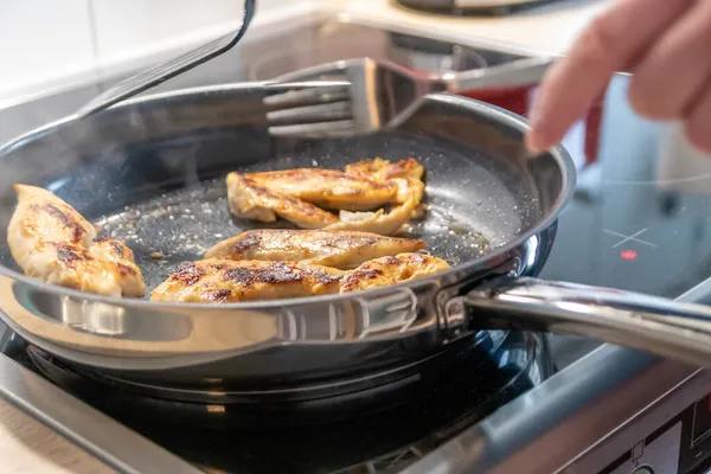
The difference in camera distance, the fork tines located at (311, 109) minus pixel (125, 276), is 9 centimetres.
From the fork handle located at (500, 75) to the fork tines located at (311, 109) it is 17 centimetres.
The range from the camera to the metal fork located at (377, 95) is 60 centimetres.
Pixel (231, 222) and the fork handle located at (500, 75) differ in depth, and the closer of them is pixel (231, 222).
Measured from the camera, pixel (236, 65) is 83 centimetres away.
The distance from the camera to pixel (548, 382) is 48 centimetres.
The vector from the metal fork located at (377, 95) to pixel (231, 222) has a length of 9 centimetres.
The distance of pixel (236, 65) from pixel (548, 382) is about 40 centimetres.
